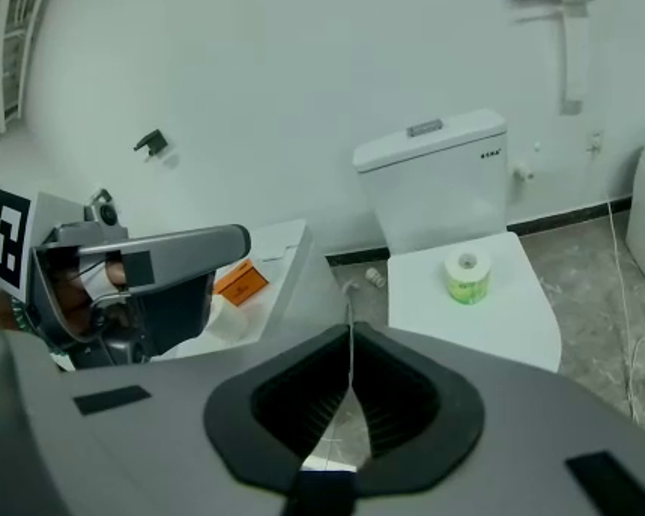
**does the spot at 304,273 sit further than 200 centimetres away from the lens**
no

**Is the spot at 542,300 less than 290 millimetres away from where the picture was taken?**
no

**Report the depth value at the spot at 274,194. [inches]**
42.5 inches

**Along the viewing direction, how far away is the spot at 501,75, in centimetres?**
43.8 centimetres

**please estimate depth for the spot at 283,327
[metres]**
0.699 metres

